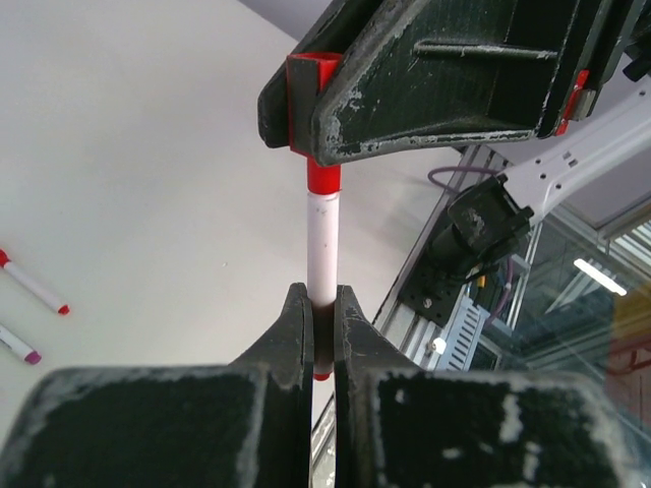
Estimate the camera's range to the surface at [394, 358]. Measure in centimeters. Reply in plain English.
It's 8.2 centimeters away.
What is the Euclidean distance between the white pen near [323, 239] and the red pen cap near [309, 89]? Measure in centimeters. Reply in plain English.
Around 4.2 centimeters.
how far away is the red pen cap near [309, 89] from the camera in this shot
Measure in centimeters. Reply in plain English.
Roughly 9.0 centimeters from the viewpoint.
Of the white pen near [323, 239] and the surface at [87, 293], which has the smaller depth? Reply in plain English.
The white pen near [323, 239] is nearer the lens.
